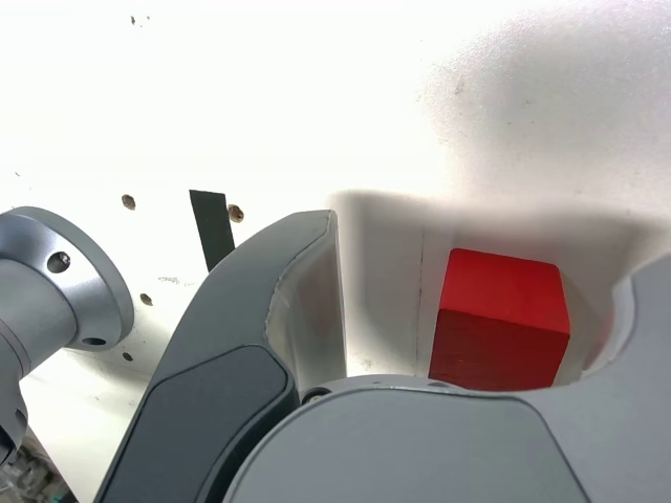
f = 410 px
the spot at column 171, row 262 camera range ... 224 mm.
camera depth of the spot at column 385, row 139 ... 152 mm.
the spot at column 649, row 193 compared to the spot at column 586, row 290, nearer ... The spot at column 649, row 193.
the spot at column 171, row 262 distance from the spot at column 385, row 139 ... 139 mm.
range to the spot at column 194, row 35 ... 156 mm.
